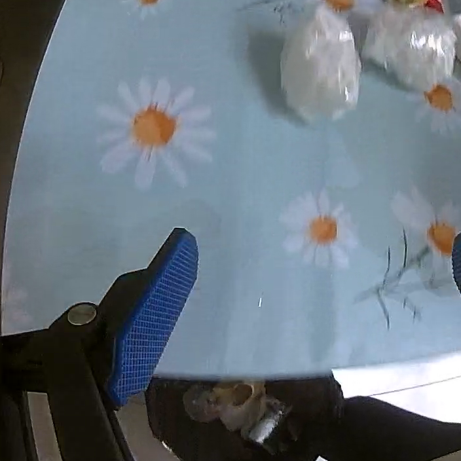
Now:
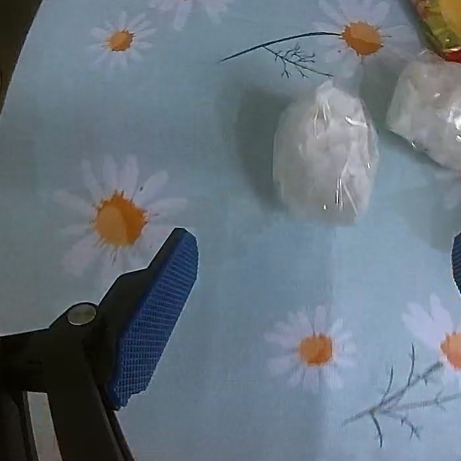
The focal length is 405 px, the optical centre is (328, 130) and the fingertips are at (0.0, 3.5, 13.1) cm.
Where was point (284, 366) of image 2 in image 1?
[298, 244]
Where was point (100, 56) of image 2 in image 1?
[133, 8]
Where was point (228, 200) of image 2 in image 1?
[245, 107]
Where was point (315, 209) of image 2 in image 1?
[317, 103]
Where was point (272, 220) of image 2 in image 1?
[279, 124]
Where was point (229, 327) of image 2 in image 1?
[249, 210]
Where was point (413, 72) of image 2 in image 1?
[381, 13]
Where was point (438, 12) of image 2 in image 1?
out of view
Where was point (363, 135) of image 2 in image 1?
[351, 47]
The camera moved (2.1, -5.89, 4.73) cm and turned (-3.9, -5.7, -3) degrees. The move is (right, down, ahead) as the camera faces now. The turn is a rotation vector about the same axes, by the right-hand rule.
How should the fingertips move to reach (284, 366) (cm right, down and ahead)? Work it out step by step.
In image 1: (298, 244)
Lens distortion: too large to triangulate
Depth ≈ 15.4 cm
Right of the camera ≈ -1.9 cm
Down from the camera ≈ 10.3 cm
Offset = (right, down, depth) − fingertips = (-1.9, 10.3, 15.4) − (0.0, 3.5, 13.1) = (-1.9, 6.8, 2.3) cm
Would closing now pinch that exact spot? no
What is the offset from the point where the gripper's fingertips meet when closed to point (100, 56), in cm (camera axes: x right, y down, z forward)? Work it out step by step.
In image 1: (133, 8)
Lens distortion: large, but it has little effect on this depth
With the camera's turn undone = (133, 8) rotated by (3.9, 5.7, 3) degrees = (184, -26)
Parallax in x = 184 − 100 = 84 px
Pixels from centre = 184 − 328 = -144 px
Depth = (focal length × move right − pixels from centre × move ahead) / parallax = (405 × 2.1 − (-144) × 4.73) / 84 = (850.5 − (-681.12)) / 84 = 1531.62 / 84 = 18.2 cm
Right of the camera ≈ -11.7 cm
Down from the camera ≈ -3.8 cm
Offset = (right, down, depth) − fingertips = (-11.7, -3.8, 18.2) − (0.0, 3.5, 13.1) = (-11.7, -7.3, 5.1) cm
Would closing now pinch that exact spot? no
